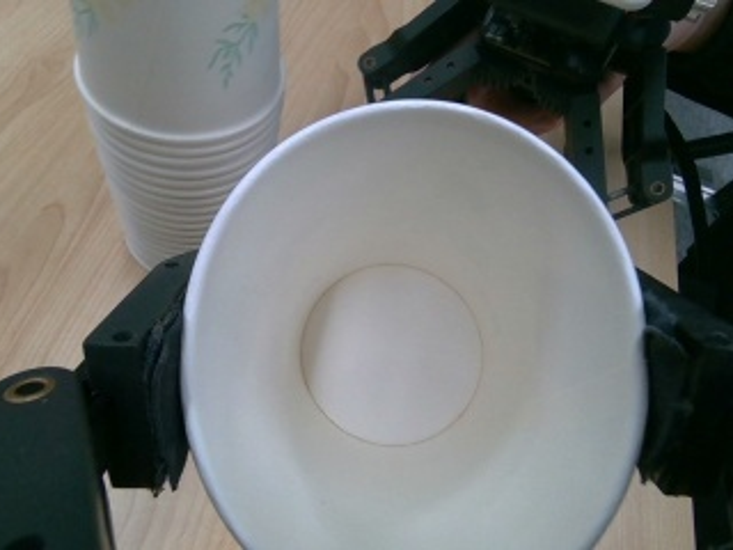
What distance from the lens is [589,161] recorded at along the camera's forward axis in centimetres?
18.4

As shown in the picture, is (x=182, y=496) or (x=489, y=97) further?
(x=489, y=97)

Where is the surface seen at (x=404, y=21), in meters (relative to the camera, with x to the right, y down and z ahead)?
(0.029, -0.199, 0.390)

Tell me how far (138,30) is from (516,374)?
130 millimetres

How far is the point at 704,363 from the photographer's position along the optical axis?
6.3 centimetres

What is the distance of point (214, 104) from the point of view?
0.502 ft

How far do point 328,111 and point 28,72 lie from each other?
0.18m

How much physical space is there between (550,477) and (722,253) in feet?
1.55

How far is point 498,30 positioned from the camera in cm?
19.0

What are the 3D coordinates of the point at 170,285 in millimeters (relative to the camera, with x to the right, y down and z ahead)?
(-29, 2, 73)

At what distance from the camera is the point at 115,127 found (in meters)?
0.16

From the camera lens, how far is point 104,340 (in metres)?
0.06

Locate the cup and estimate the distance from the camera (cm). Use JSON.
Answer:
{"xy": [404, 344], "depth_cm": 10.4}

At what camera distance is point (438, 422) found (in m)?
0.10

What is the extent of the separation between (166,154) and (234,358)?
11.2 centimetres

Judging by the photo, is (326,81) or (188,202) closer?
(188,202)

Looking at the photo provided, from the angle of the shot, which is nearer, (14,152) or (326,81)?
(14,152)

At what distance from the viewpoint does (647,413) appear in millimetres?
71
